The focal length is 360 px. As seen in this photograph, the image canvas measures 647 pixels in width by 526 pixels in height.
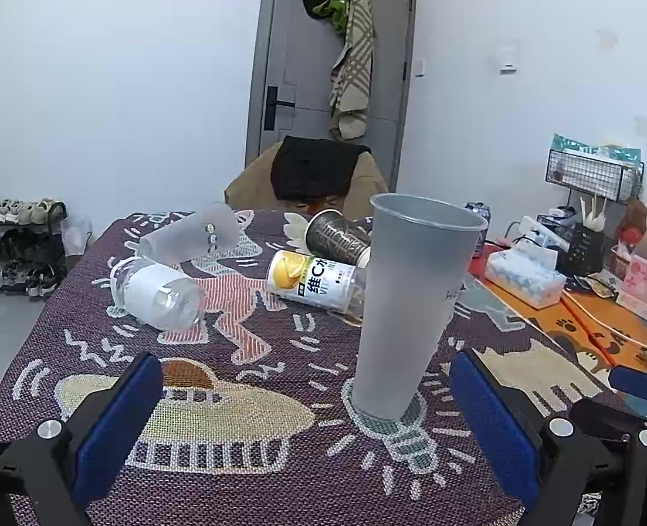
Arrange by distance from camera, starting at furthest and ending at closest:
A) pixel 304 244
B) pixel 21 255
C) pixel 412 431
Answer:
pixel 21 255 → pixel 304 244 → pixel 412 431

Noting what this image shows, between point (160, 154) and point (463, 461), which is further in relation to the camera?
point (160, 154)

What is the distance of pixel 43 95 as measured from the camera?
135.1 centimetres

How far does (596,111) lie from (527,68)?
37.1 centimetres

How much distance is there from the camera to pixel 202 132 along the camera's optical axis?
1740 millimetres

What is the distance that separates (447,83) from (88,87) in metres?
1.856

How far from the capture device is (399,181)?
2108mm

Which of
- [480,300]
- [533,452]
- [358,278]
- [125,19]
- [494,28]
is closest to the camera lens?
[533,452]

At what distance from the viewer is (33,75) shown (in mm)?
1280

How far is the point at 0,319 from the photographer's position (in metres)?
1.315

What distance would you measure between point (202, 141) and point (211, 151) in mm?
73

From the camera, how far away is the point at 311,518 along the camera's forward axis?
20.4 cm

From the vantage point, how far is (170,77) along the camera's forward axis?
1568mm

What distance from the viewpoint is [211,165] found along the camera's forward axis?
1823 millimetres

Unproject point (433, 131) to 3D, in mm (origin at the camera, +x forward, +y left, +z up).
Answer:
(1735, -577, 676)

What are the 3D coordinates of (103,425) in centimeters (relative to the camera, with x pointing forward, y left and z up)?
(7.0, 5.3, -4.0)

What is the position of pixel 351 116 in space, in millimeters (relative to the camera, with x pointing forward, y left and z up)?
(1786, -154, 765)

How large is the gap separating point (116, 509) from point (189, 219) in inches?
17.92

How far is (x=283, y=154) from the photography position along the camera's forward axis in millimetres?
1234

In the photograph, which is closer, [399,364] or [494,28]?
[399,364]

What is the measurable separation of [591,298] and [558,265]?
0.564 ft

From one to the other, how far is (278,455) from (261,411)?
4.9 centimetres

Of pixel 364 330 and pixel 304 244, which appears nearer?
pixel 364 330
